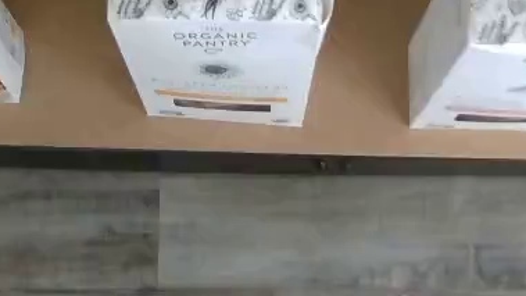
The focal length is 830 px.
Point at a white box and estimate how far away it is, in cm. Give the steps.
Position in the image: (219, 3)
Endpoints: (110, 22), (326, 22)
Size in pixels = 326 - 110 = 216 px
Real size ≈ 12.0 cm
Depth = focal length * real size / size in pixels = 830 * 12.0 / 216 = 46.1 cm
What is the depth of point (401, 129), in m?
0.636
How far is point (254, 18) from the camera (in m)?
0.462
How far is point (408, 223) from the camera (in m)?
0.699
